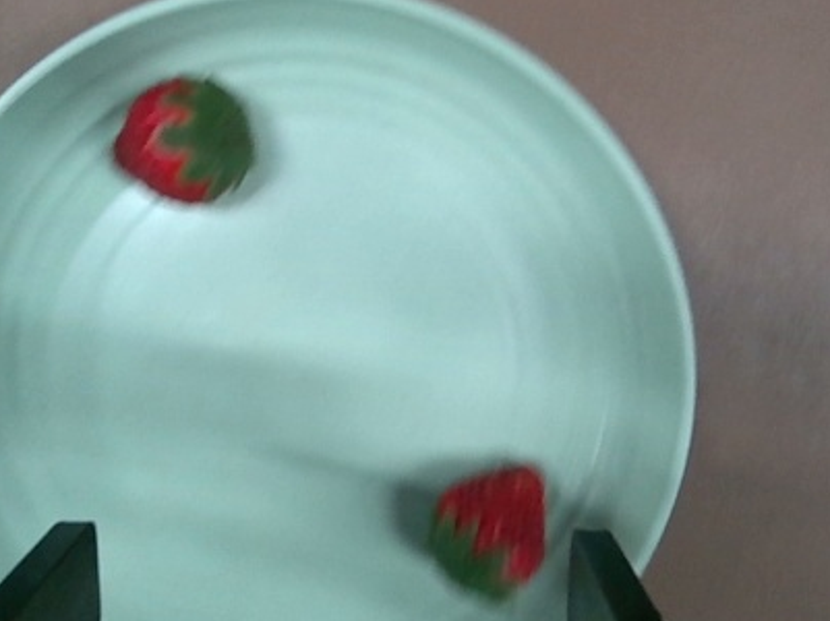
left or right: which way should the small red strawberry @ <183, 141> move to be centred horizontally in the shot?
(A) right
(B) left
(A) right
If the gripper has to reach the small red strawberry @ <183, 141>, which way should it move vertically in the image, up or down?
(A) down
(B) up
(B) up
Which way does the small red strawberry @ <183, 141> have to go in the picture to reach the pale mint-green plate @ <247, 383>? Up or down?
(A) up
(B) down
(B) down
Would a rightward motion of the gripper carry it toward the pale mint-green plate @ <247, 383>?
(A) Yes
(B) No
(B) No
